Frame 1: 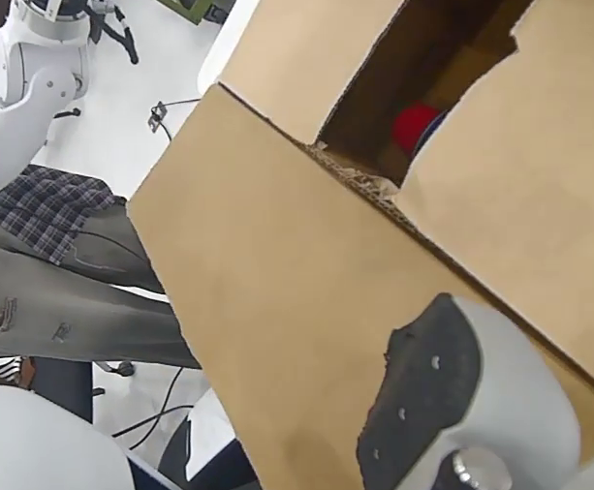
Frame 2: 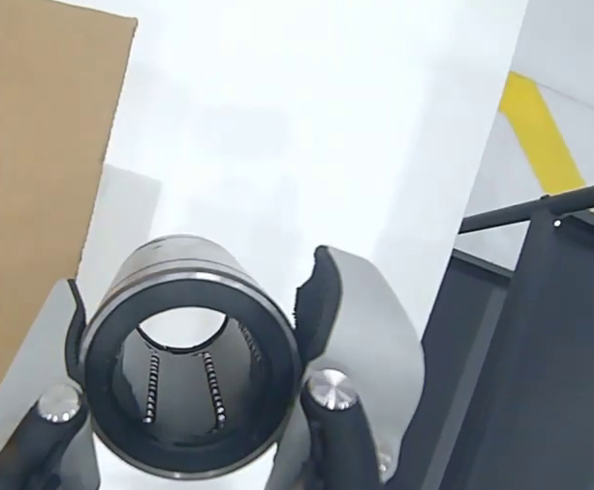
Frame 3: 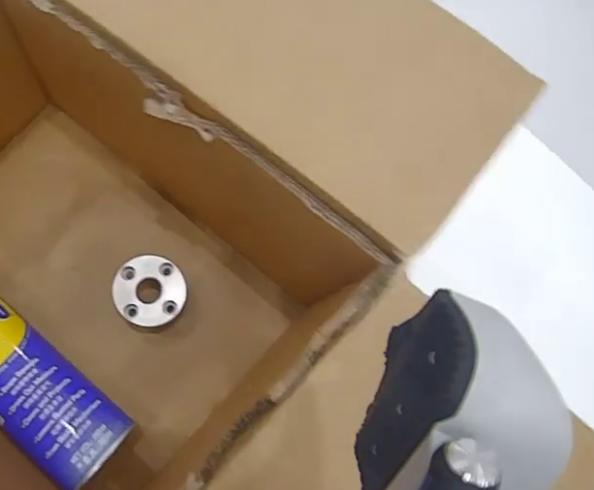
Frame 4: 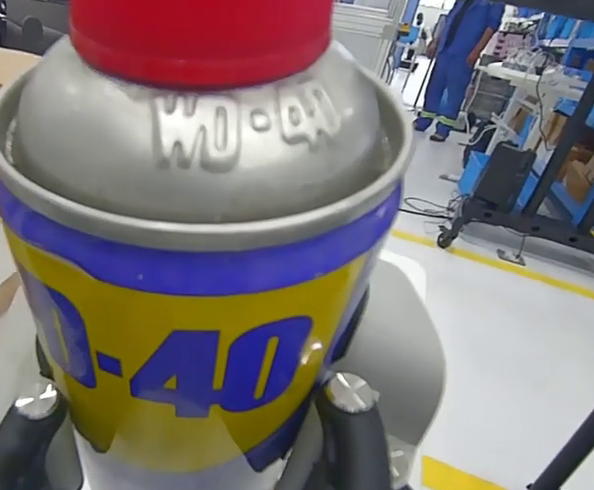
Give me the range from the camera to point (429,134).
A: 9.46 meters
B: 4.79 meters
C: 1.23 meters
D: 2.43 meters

B

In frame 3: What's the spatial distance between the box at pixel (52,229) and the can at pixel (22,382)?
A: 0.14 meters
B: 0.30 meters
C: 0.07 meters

A

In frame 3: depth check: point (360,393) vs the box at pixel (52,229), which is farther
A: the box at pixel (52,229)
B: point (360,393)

A

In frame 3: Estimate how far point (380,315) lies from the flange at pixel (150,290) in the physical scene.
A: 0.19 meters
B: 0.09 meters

A

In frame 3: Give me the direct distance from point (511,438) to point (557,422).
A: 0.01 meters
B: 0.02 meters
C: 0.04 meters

A

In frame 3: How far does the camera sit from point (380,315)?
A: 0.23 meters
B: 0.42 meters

A

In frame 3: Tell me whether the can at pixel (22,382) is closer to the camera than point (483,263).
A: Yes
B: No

A

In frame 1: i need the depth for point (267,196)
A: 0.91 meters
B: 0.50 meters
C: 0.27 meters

C

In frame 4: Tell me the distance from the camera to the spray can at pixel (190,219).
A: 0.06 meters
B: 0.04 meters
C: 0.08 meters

A

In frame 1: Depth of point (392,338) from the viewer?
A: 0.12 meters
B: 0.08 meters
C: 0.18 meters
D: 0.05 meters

A

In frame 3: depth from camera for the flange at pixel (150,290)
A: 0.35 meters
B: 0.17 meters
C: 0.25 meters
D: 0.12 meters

A

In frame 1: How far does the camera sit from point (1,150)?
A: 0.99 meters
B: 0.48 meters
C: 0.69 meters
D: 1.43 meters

B

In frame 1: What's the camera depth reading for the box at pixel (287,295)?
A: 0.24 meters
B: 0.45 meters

A

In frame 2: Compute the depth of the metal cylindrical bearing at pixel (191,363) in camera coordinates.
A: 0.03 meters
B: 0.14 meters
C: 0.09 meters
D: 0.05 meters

B

